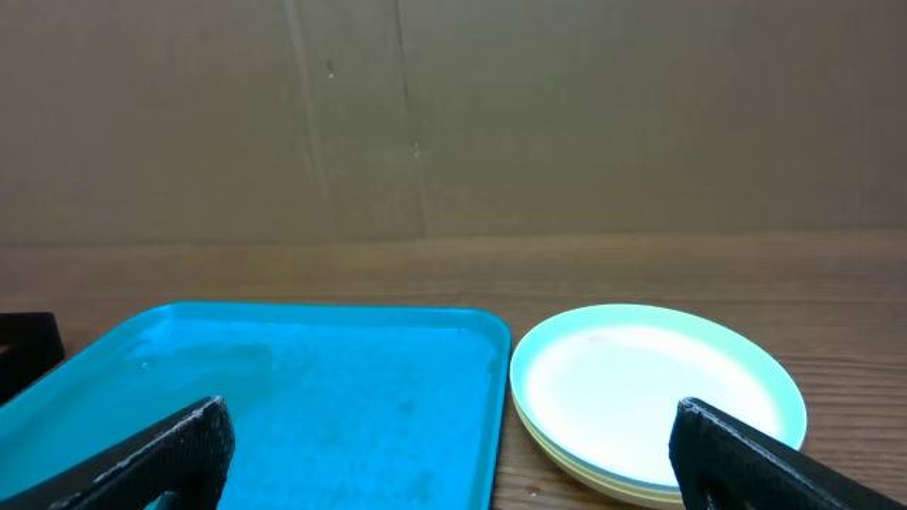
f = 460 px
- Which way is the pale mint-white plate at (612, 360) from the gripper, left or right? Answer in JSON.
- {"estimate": "right"}
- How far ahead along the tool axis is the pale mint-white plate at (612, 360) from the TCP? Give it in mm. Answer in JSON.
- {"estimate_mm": 232}
